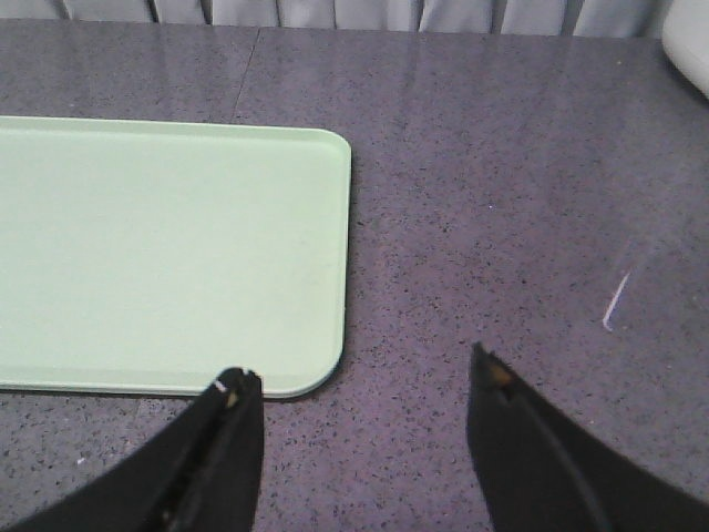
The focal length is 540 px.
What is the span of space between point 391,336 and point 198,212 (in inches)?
7.06

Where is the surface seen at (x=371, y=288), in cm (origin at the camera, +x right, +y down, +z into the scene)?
(1.4, 2.4, 36.7)

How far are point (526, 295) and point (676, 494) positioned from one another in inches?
12.18

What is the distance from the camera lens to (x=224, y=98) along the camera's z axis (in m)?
0.540

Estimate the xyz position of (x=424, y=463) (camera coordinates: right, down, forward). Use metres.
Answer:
(0.038, 0.109, 0.283)

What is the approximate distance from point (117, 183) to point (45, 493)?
24.2cm

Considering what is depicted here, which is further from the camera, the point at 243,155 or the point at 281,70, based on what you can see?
the point at 281,70

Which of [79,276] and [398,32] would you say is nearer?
[79,276]

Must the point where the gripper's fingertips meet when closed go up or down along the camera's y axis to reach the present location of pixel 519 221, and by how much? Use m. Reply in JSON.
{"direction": "up", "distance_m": 0.056}

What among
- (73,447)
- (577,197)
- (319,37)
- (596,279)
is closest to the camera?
(73,447)

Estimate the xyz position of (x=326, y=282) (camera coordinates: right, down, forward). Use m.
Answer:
(-0.017, 0.020, 0.367)

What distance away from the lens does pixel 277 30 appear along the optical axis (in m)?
0.655

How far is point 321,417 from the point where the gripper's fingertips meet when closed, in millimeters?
193

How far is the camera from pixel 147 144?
0.474 meters

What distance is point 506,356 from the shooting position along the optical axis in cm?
33.1

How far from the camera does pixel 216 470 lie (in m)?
0.085

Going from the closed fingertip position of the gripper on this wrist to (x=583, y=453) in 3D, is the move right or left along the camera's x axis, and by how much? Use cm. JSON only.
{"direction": "right", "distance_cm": 2.9}

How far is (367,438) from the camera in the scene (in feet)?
0.957

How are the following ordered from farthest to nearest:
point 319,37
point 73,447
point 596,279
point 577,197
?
point 319,37 → point 577,197 → point 596,279 → point 73,447

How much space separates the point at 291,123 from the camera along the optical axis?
0.511m

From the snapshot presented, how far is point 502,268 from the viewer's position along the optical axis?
38.3 centimetres

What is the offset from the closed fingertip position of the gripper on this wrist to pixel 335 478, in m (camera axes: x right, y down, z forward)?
(-0.011, 0.082, 0.160)

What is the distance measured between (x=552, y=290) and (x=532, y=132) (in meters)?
0.198

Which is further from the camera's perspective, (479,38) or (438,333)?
(479,38)

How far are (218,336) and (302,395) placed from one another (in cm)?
6.6

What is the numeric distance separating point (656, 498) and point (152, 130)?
48.9cm

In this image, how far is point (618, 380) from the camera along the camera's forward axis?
32.1 cm
